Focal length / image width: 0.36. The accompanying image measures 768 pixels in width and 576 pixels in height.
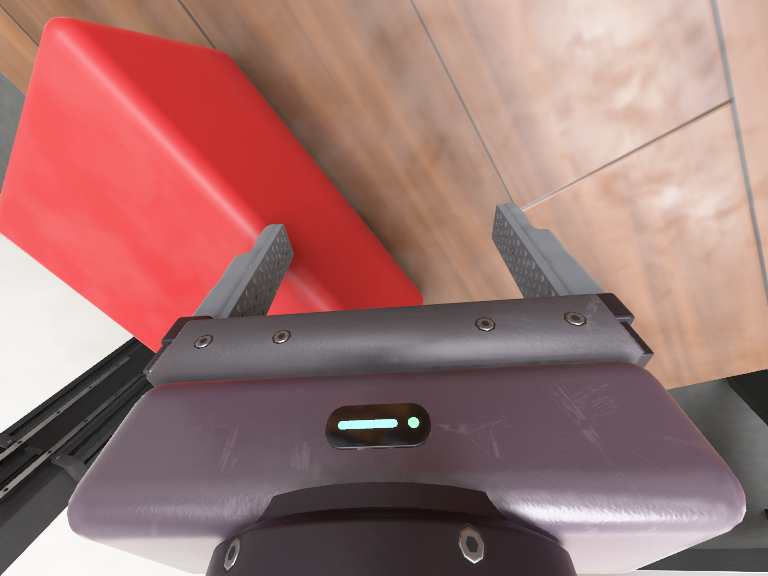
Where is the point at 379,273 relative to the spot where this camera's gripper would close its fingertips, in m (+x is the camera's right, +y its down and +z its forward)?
(-0.007, 0.019, 0.095)

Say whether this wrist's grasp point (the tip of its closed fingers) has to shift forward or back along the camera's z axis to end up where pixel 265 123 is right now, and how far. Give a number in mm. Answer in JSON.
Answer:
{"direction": "forward", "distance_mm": 63}

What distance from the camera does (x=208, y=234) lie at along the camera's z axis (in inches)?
6.84

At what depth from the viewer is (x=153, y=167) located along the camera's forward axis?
15.8 cm

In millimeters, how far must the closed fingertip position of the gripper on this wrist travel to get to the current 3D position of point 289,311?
86

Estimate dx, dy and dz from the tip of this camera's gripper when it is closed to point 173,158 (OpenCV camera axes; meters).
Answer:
(-0.112, -0.036, -0.007)

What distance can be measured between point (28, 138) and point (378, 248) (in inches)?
8.95

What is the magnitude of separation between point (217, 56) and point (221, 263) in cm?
15.8

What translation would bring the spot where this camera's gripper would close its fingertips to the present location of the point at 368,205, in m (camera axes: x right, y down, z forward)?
(-0.017, -0.047, 0.119)

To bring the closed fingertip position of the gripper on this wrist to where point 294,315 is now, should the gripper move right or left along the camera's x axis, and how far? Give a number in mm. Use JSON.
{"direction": "left", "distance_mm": 27}

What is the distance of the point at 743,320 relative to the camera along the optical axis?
0.872 feet

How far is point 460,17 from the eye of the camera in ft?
0.652

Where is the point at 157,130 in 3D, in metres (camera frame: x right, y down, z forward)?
(-0.115, -0.080, 0.150)

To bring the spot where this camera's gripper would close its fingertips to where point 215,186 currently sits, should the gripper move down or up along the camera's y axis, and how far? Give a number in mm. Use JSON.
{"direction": "up", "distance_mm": 24}

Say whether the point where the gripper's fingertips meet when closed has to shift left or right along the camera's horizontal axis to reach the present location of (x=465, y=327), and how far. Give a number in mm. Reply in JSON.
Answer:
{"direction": "right", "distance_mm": 17}

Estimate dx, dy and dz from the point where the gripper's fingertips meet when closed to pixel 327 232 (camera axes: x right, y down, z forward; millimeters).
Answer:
(-45, -10, 60)

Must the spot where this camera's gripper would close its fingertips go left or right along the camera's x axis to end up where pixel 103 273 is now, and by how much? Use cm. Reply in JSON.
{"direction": "left", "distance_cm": 20.2}

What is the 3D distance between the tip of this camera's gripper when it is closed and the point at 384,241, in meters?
0.136

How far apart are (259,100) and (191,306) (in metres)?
0.167

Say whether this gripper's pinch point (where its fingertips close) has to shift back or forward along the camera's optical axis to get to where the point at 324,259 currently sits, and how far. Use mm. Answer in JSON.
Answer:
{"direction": "forward", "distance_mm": 42}
